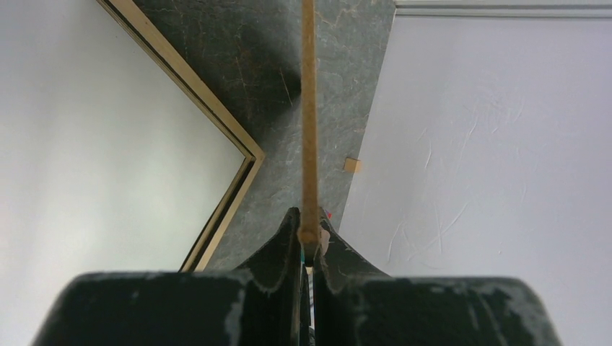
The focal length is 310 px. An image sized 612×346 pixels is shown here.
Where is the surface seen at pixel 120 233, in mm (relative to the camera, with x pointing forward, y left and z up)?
(299, 184, -58)

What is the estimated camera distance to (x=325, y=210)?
2.347 feet

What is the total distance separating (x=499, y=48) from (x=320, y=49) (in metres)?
0.458

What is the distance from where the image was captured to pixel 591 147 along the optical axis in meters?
0.622

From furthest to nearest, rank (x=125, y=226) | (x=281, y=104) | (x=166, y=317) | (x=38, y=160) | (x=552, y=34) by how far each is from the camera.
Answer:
(x=552, y=34) → (x=281, y=104) → (x=125, y=226) → (x=38, y=160) → (x=166, y=317)

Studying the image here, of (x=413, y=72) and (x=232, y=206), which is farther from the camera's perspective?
(x=413, y=72)

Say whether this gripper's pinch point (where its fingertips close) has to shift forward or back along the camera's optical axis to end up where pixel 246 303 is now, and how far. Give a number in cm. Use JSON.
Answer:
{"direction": "back", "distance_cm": 11.7}

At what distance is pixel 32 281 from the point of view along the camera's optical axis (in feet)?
0.804

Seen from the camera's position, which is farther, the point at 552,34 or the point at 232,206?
the point at 552,34

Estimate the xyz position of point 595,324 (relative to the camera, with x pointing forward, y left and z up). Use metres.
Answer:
(0.611, -0.561, -0.296)

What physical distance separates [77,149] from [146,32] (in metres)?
0.113

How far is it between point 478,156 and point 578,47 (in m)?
0.288

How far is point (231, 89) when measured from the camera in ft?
1.249

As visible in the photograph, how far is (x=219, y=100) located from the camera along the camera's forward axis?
370mm

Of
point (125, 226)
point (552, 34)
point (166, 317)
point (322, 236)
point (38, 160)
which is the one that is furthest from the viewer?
point (552, 34)

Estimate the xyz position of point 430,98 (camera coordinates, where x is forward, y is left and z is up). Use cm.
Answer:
(76.9, -29.6, 18.8)

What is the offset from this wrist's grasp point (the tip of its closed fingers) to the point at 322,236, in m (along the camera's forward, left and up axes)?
(-0.046, -0.006, -0.002)

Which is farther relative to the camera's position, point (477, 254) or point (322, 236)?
point (477, 254)

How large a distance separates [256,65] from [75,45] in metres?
0.209

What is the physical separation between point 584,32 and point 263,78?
0.679 m

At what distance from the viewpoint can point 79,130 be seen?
0.247 m

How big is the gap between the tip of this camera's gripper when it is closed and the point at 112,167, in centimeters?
21.9

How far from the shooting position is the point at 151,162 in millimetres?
310

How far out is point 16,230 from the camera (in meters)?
0.228

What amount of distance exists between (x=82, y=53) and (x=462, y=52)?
2.501ft

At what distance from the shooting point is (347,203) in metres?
0.836

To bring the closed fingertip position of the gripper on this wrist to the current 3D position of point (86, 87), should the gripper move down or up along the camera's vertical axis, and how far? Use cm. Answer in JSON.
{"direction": "up", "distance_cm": 8.8}
